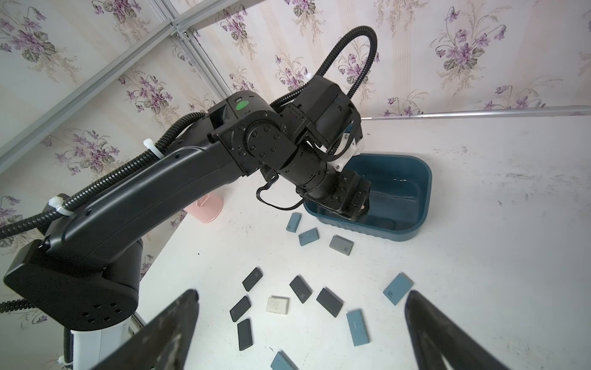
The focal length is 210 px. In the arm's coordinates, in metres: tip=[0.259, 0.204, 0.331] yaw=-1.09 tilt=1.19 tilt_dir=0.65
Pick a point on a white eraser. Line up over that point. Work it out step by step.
White eraser: at (278, 305)
Going straight down, the gripper lands at: (379, 350)
Error right in the image ~ -0.179 m
Error up in the image ~ 0.071 m
Image right, in the arm's axes = (cos(yaw), sin(yaw)) = (cos(-1.09), sin(-1.09)) = (0.462, -0.887)
Image up, in the arm's axes = (-sin(yaw), cos(yaw)) = (0.887, 0.462)
Move = error right * image right + error up * image up = -0.179 * (0.462, -0.887) + 0.071 * (0.887, 0.462) = (-0.020, 0.192) m
New position = tip + move = (0.259, 0.204) + (-0.020, 0.192) = (0.239, 0.396) m
Length of the move = sqrt((-0.020)**2 + 0.192**2) = 0.193 m
Lined up already (within 0.02 m)? 0.193 >= 0.02, so no
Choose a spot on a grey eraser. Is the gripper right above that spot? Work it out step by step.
Grey eraser: at (339, 244)
Going straight down, the gripper lands at: (379, 350)
Error right in the image ~ -0.040 m
Error up in the image ~ 0.166 m
Image right, in the arm's axes = (cos(yaw), sin(yaw)) = (cos(-1.09), sin(-1.09)) = (0.462, -0.887)
Image up, in the arm's axes = (-sin(yaw), cos(yaw)) = (0.887, 0.462)
Move = error right * image right + error up * image up = -0.040 * (0.462, -0.887) + 0.166 * (0.887, 0.462) = (0.129, 0.112) m
New position = tip + move = (0.259, 0.204) + (0.129, 0.112) = (0.388, 0.316) m
Length of the move = sqrt(0.129**2 + 0.112**2) = 0.171 m
Lined up (within 0.02 m)? 0.171 >= 0.02, so no
